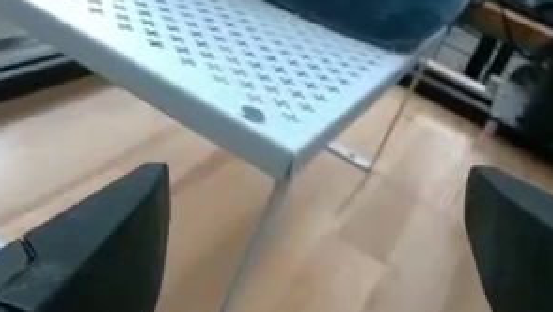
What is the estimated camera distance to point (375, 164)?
1.848 ft

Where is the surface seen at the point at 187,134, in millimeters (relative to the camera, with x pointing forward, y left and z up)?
(490, 72, 18)

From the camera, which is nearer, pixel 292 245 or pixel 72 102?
pixel 292 245

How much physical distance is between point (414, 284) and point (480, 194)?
34.1 centimetres

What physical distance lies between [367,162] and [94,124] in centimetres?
24.5

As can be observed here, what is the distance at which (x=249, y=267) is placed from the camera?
24.6 cm

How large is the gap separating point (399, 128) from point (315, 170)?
18.6cm

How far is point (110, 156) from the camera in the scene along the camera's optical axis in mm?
427

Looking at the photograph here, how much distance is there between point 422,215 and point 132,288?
0.451 m

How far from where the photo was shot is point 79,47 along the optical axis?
237 millimetres

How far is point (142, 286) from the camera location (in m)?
0.091

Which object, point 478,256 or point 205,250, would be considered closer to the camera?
point 478,256

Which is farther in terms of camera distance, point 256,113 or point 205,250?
point 205,250

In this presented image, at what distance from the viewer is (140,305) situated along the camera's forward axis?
9.1 centimetres

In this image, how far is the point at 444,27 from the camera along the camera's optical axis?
1.266 ft

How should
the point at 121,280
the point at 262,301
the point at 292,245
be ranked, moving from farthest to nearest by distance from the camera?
the point at 292,245 → the point at 262,301 → the point at 121,280

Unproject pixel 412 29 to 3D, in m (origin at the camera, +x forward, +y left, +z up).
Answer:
(0.368, -0.083, 0.078)

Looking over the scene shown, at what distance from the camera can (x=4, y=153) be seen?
387 mm

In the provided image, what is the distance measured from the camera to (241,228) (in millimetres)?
412

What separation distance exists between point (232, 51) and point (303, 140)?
0.073m

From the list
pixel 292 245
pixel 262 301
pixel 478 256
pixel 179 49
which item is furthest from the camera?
pixel 292 245

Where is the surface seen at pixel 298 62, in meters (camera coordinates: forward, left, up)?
(0.292, -0.010, 0.045)

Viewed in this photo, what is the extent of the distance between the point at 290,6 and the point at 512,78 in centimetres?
59.9
